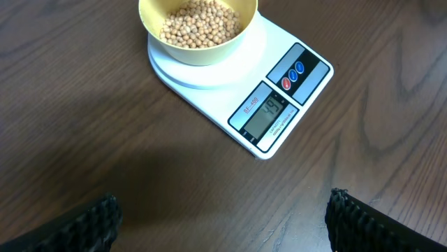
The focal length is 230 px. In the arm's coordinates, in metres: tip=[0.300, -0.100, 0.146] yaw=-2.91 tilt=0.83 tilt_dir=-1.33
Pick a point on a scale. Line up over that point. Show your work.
Scale: pixel (231, 84)
Spot straight below the gripper: (224, 213)
Error right in the image ≈ 0.005 m
Error up in the image ≈ 0.135 m
Image right, in the arm's axes = (cos(yaw), sin(yaw)) = (cos(-2.91), sin(-2.91)) = (-0.973, -0.230)
Image up, in the arm's axes = (-sin(yaw), cos(yaw)) = (0.230, -0.973)
Move = error right × image right + error up × image up = 0.005 × (-0.973, -0.230) + 0.135 × (0.230, -0.973) = (0.026, -0.133) m
New position = tip + move = (0.300, -0.100) + (0.026, -0.133) = (0.326, -0.233) m
Distance to move = √(0.026² + (-0.133)²) = 0.136 m
Already lined up (within 0.02 m)? 0.136 ≥ 0.02, so no
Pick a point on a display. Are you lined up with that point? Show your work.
Display: pixel (269, 115)
Spot straight below the gripper: (224, 213)
Error right in the image ≈ 0.049 m
Error up in the image ≈ 0.102 m
Image right, in the arm's axes = (cos(yaw), sin(yaw)) = (cos(-2.91), sin(-2.91)) = (-0.973, -0.230)
Image up, in the arm's axes = (-sin(yaw), cos(yaw)) = (0.230, -0.973)
Move = error right × image right + error up × image up = 0.049 × (-0.973, -0.230) + 0.102 × (0.230, -0.973) = (-0.024, -0.111) m
New position = tip + move = (0.300, -0.100) + (-0.024, -0.111) = (0.276, -0.211) m
Distance to move = √((-0.024)² + (-0.111)²) = 0.114 m
Lined up (within 0.02 m)? 0.114 ≥ 0.02, so no
